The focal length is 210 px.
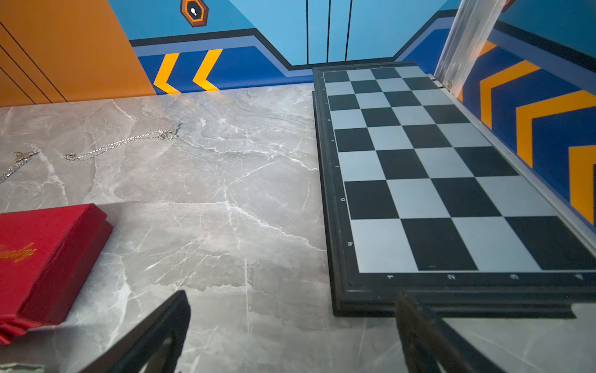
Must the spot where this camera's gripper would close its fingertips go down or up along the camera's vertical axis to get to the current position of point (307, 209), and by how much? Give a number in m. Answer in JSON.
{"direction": "up", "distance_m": 0.025}

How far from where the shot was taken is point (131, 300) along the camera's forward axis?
0.539 ft

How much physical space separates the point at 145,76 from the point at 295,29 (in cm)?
31.2

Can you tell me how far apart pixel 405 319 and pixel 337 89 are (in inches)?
10.18

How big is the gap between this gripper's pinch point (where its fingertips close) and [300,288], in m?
0.07

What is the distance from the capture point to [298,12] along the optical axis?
35.1 cm

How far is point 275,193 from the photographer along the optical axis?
22.5 cm

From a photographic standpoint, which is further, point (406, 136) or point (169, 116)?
point (169, 116)

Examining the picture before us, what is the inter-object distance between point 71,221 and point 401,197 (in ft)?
0.88

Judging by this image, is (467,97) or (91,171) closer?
(91,171)

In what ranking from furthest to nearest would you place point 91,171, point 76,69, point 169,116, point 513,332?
point 76,69
point 169,116
point 91,171
point 513,332

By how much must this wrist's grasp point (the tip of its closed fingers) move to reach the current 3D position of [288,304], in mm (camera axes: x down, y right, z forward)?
(34, -3, 60)

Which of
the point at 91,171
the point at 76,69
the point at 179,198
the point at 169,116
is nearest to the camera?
the point at 179,198

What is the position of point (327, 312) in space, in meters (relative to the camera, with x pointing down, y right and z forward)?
(0.088, 0.026, 0.150)

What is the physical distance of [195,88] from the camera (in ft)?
1.43

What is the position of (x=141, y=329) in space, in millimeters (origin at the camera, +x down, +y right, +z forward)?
(47, -51, 71)

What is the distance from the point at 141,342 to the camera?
0.07m

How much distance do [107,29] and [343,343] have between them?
54.9cm

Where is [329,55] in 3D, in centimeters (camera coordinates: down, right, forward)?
(-22.3, 7.2, 39.6)

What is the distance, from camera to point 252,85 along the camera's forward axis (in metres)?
0.43

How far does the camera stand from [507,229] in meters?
0.14

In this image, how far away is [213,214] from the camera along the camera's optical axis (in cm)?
21.2

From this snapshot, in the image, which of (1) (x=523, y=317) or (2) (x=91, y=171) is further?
(2) (x=91, y=171)

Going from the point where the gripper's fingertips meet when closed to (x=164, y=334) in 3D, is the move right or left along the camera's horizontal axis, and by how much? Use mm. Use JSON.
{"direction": "left", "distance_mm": 48}

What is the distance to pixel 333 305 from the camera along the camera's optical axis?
0.501 feet

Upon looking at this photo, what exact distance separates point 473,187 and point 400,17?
13.00 inches

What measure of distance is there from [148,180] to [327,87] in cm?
25.5
